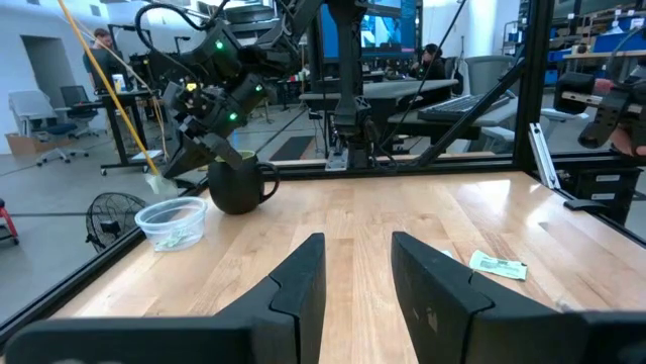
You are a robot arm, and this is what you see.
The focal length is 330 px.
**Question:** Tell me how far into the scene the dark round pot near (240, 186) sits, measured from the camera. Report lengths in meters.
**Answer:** 0.58 meters

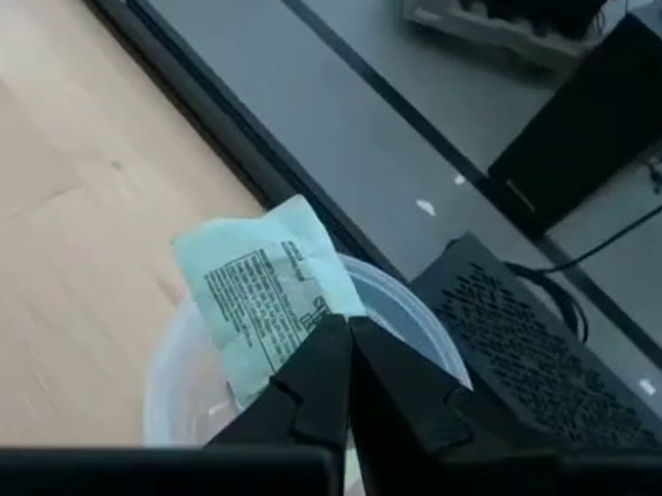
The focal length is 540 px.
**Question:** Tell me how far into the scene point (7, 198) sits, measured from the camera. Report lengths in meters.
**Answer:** 0.21 meters

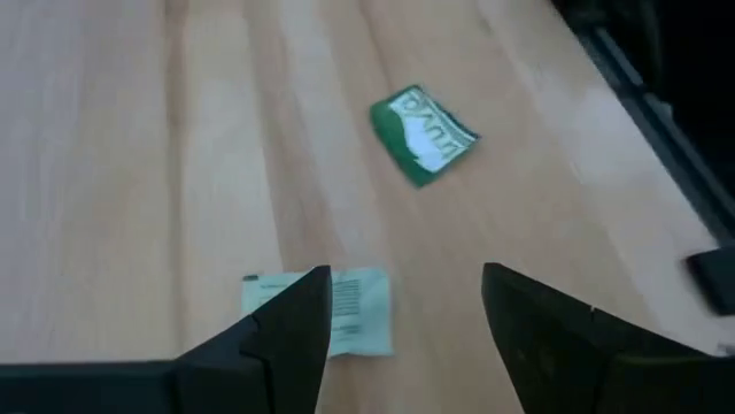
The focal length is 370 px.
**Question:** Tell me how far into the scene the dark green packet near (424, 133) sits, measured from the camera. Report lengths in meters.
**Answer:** 0.18 meters

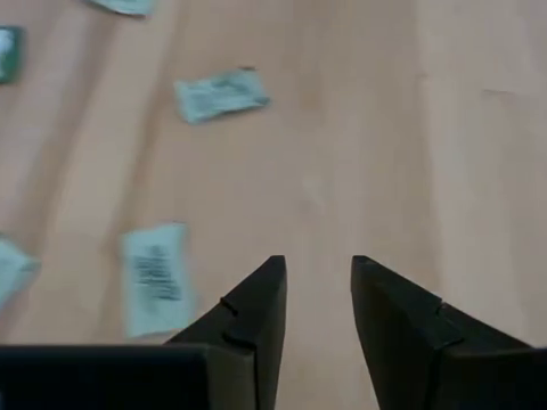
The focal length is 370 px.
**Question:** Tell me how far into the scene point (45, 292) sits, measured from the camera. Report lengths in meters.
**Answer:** 0.20 meters

